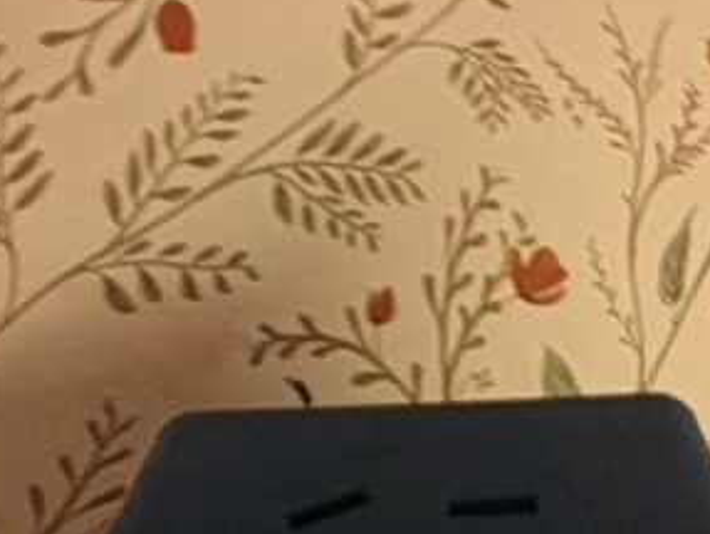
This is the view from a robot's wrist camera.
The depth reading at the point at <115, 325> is 128 millimetres.
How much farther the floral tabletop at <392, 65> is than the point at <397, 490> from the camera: 76 millimetres.
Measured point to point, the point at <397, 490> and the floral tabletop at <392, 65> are 96 millimetres apart.
